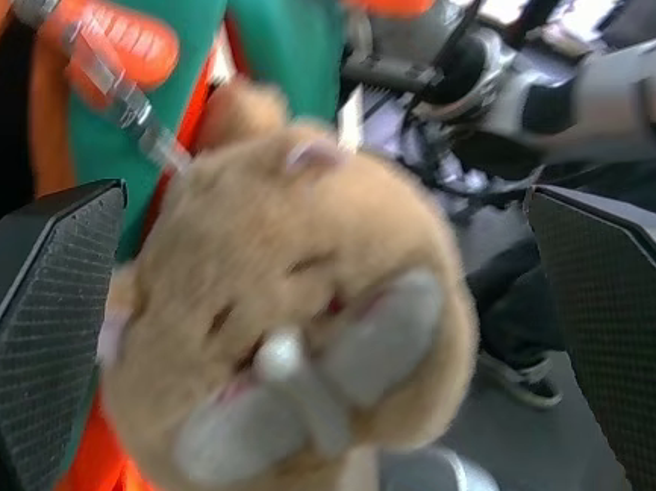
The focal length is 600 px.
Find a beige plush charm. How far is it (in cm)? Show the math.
Position in the image: (291, 322)
Opposite edges: (141, 253), (449, 419)
Apparent span = sqrt((449 - 141)^2 + (419 - 253)^2) = 350 px
True span ≈ 6.9 cm
Distance = focal length * true span / apparent span = 600 * 6.9 / 350 = 11.8 cm
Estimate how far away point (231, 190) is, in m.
0.118
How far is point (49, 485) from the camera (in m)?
0.072
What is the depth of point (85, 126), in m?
0.119
